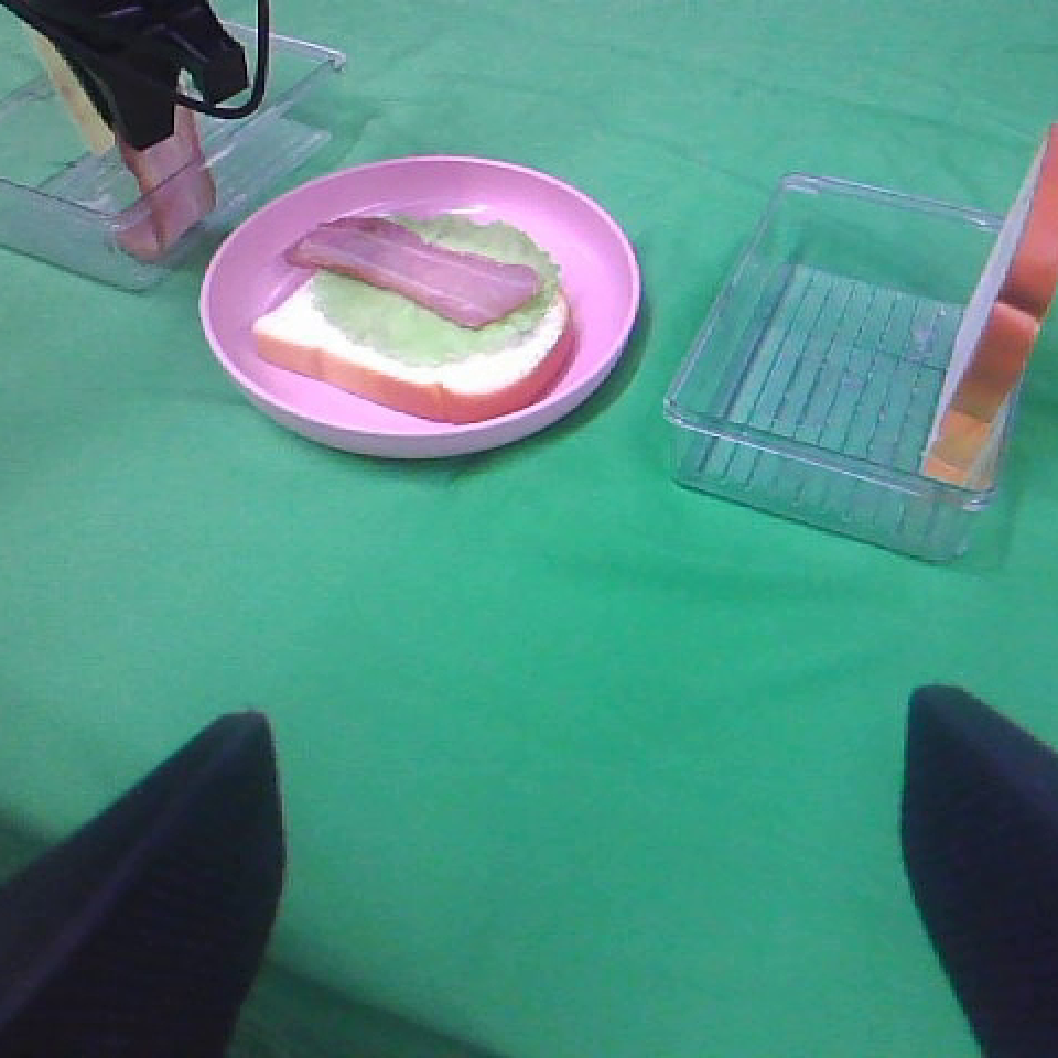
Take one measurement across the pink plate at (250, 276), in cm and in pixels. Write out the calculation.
Physical size ≈ 20.1 cm
Opposite edges: (201, 307), (635, 307)
Size in the image = 635 - 201 = 434 px
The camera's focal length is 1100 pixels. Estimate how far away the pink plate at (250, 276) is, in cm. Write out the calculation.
Depth = focal length · physical size / size in the image = 1100 · 20.1 / 434 = 50.9 cm
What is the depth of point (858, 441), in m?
0.492
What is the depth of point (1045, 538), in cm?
45.8
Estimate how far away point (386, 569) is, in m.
0.445
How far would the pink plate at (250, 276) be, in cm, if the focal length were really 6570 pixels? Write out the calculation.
Depth = focal length · physical size / size in the image = 6570 · 20.1 / 434 = 304.3 cm
